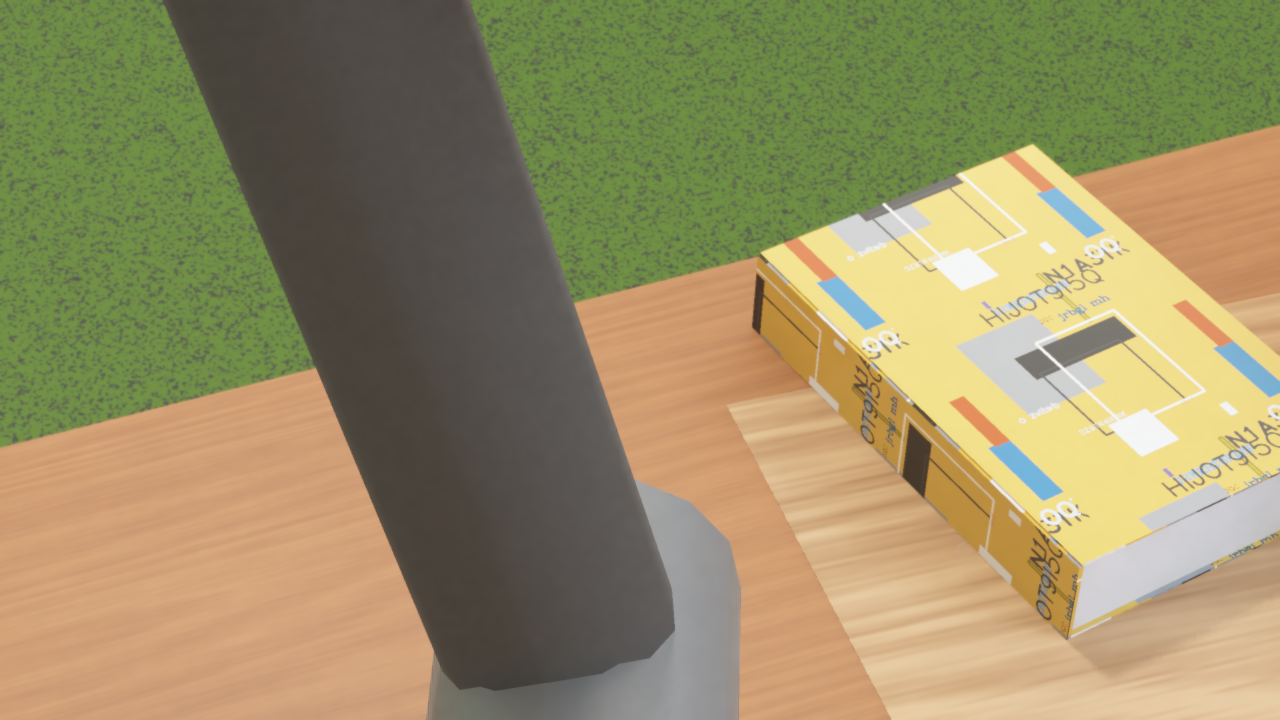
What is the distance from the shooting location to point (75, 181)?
107.56 inches

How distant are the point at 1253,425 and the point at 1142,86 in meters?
1.805

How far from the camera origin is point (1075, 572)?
3.507ft

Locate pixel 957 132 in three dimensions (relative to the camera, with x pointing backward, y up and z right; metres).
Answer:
(-2.830, 0.194, 0.271)

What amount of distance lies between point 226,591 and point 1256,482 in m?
0.342

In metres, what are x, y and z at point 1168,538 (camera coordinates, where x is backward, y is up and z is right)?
(-1.091, -0.059, 0.174)

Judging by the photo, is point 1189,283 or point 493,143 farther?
point 1189,283

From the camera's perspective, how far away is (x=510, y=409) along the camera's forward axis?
826 millimetres

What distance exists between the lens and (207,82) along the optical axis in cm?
76.9

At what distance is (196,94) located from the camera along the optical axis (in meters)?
2.826

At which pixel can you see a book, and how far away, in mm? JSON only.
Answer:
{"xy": [1038, 383], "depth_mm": 1130}

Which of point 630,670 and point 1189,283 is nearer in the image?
point 630,670

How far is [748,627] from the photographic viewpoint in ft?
3.568

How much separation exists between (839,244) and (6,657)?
0.329 meters

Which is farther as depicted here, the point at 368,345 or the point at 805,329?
the point at 805,329

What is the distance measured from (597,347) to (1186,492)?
223 millimetres

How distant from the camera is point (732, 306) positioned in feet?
3.962

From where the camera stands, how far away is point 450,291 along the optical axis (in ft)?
2.620
